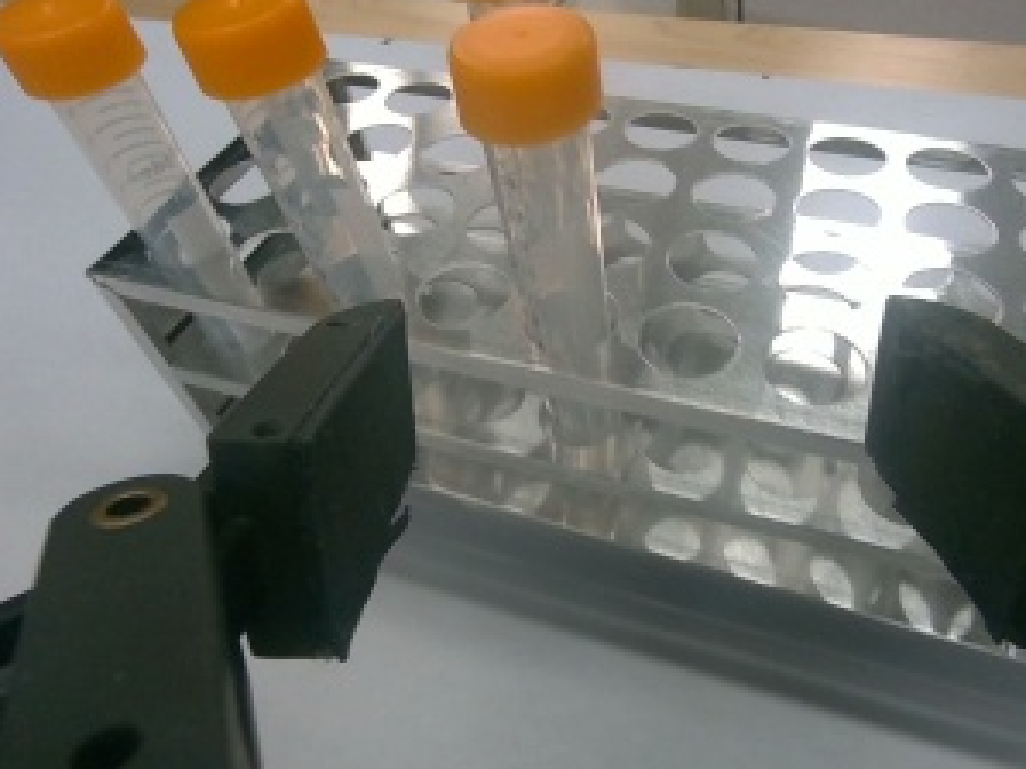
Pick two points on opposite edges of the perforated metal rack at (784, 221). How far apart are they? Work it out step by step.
Real span ~ 11.1 cm
Edge pixels: (779, 585), (840, 129)
Apparent span = sqrt((840 - 779)**2 + (585 - 129)**2) = 460 px
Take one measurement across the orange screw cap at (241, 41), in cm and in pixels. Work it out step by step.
Real span ~ 2.0 cm
Edge pixels: (190, 67), (307, 9)
Apparent span = sqrt((307 - 190)**2 + (67 - 9)**2) = 131 px
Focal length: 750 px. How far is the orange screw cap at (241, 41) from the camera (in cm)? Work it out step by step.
Depth = focal length * real span / apparent span = 750 * 2.0 / 131 = 11.5 cm
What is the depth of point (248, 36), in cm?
11.1
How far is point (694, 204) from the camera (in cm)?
16.8
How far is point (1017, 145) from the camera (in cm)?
30.4
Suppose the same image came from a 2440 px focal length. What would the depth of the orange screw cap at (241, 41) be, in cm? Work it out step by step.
Depth = focal length * real span / apparent span = 2440 * 2.0 / 131 = 37.3 cm
